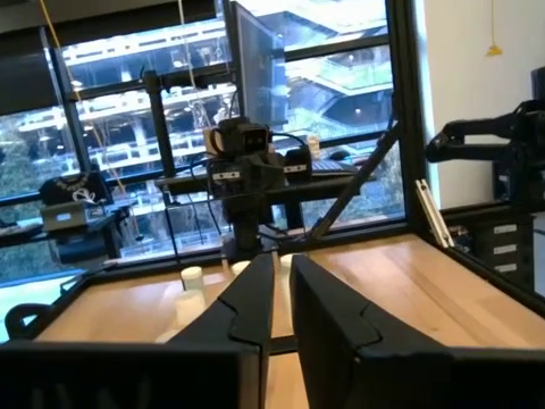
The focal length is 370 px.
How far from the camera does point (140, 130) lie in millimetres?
2922

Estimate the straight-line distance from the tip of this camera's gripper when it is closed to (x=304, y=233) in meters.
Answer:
0.74

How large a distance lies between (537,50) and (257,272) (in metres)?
3.17

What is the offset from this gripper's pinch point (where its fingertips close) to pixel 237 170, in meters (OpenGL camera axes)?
(-0.062, 0.075, -0.497)

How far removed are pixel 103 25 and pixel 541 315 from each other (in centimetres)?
315.7

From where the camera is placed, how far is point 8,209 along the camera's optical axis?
2882 millimetres

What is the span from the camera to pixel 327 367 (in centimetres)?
7.2

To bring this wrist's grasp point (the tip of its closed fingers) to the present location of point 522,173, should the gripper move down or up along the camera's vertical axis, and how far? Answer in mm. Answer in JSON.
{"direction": "up", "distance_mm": 82}

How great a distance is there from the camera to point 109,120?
2.88m

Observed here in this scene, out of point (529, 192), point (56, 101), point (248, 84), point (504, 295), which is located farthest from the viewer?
point (56, 101)

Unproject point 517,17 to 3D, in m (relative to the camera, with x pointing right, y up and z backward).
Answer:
(1.577, 1.208, -2.466)

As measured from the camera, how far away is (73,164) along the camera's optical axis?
2.90m

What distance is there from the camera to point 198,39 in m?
2.82

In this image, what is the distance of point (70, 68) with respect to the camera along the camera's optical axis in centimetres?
275.4

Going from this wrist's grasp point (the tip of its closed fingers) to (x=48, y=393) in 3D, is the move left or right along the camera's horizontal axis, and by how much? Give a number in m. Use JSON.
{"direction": "left", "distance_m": 0.025}

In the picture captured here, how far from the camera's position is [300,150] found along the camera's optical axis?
661mm

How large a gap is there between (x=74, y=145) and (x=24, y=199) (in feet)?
2.04

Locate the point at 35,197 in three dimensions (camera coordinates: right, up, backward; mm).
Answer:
(-1957, 61, -2899)

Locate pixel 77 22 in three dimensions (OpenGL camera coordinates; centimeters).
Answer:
(-148.4, 138.8, -269.5)

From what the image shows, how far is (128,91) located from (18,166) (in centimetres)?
109.6

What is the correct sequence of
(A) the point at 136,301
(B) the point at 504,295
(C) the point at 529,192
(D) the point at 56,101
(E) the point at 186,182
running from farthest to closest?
(D) the point at 56,101, (E) the point at 186,182, (C) the point at 529,192, (A) the point at 136,301, (B) the point at 504,295

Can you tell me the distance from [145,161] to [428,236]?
2.63 meters

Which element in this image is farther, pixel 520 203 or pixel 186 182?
pixel 186 182

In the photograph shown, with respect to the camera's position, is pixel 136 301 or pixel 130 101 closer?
pixel 136 301

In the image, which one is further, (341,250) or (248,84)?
(248,84)

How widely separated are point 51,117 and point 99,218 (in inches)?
52.09

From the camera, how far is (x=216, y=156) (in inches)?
25.57
